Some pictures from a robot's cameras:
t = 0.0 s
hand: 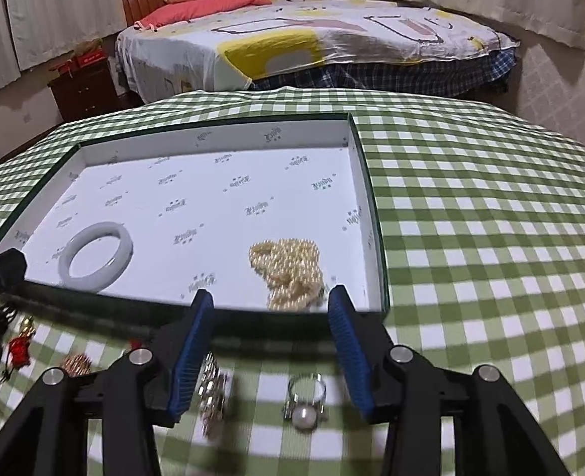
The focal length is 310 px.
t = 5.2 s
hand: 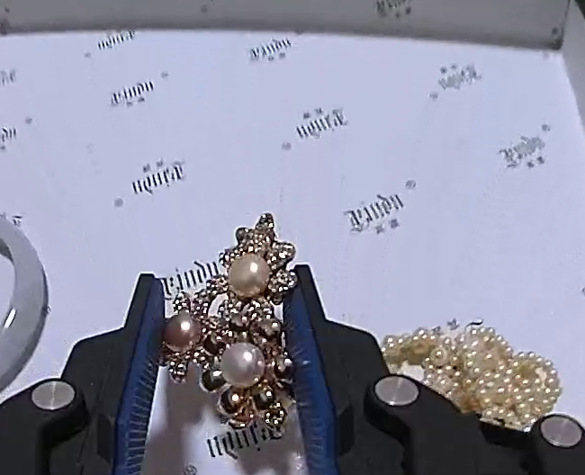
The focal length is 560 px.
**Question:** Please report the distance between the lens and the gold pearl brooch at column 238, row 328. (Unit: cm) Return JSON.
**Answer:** {"result_cm": 11.9}

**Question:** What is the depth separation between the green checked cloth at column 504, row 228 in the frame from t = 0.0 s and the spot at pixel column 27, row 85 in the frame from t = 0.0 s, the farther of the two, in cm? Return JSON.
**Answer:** {"result_cm": 126.6}

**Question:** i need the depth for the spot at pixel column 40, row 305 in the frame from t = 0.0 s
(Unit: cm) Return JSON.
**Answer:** {"result_cm": 17.9}

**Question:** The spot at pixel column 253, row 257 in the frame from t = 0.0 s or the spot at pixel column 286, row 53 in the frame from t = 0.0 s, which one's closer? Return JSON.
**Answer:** {"result": "spot at pixel column 253, row 257 in the frame from t = 0.0 s"}

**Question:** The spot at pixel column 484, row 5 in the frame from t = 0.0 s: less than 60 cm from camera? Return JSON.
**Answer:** {"result": false}

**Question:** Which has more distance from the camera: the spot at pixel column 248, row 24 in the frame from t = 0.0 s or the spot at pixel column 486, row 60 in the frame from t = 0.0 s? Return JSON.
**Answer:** {"result": "spot at pixel column 486, row 60 in the frame from t = 0.0 s"}

